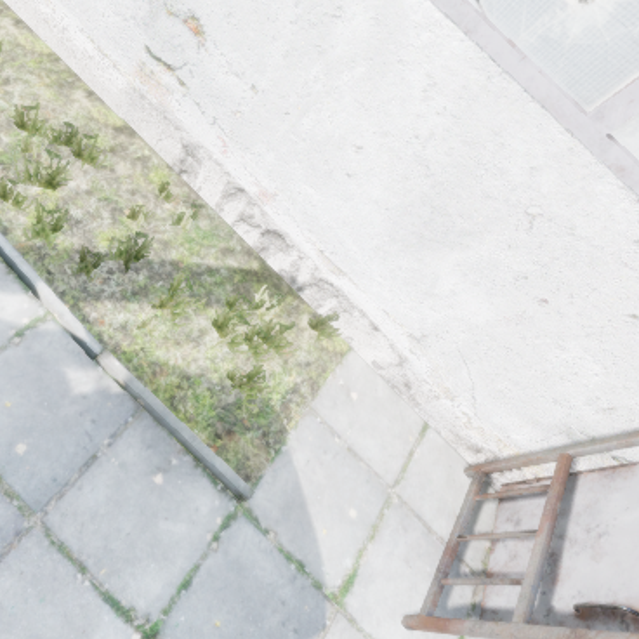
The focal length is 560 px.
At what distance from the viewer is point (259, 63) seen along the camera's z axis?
12.5 feet

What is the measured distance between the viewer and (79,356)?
396cm

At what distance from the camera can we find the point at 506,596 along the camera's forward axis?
4833 millimetres

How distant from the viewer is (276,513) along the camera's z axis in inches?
173

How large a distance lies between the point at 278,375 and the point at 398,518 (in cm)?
150

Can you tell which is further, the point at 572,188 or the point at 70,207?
the point at 70,207

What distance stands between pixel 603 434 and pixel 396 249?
2005mm

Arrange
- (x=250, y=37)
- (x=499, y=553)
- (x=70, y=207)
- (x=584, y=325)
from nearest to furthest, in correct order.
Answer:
(x=250, y=37) → (x=584, y=325) → (x=70, y=207) → (x=499, y=553)

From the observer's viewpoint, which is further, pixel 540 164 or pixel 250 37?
pixel 250 37

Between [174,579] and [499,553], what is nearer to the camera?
[174,579]

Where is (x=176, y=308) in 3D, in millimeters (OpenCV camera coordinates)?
(-1157, -102, 4354)

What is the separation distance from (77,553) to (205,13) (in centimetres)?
378

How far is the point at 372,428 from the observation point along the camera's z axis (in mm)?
5156

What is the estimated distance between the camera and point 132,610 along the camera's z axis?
3.64 meters

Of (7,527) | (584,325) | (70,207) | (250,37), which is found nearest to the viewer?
(7,527)

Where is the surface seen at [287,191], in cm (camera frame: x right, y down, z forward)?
(-28, -107, 450)

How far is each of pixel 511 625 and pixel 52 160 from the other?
4686 millimetres

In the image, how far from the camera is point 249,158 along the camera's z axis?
14.6 ft

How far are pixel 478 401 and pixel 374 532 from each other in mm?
1355

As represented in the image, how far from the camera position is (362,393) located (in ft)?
17.2

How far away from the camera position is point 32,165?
13.1ft

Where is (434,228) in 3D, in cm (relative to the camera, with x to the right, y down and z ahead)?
(80, -67, 405)

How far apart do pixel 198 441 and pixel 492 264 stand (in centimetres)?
242
